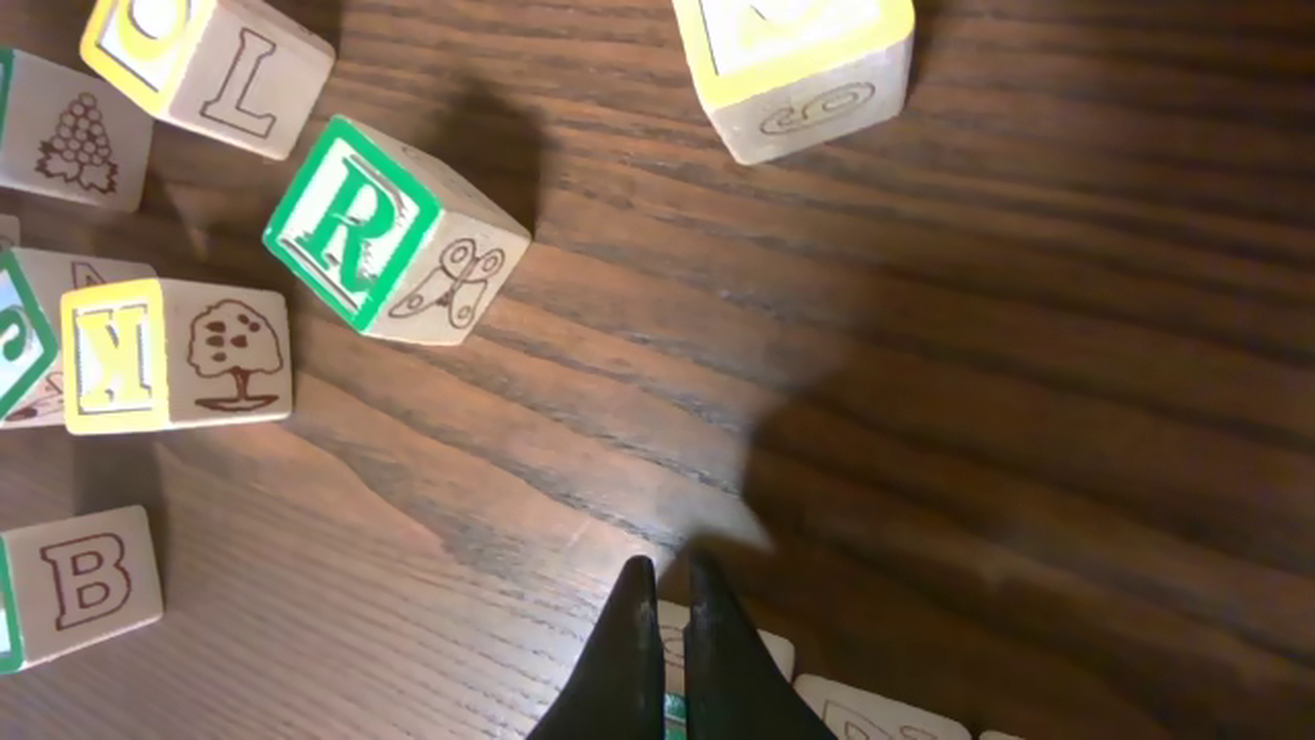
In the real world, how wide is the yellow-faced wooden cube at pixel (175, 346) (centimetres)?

2.9

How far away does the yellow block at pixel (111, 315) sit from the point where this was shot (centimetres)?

13.4

